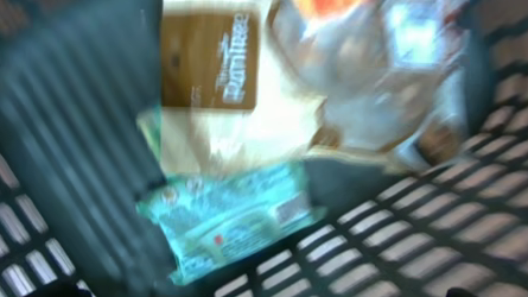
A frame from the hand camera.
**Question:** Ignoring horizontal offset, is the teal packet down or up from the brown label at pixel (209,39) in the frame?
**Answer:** Down

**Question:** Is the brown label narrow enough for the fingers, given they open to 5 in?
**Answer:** Yes

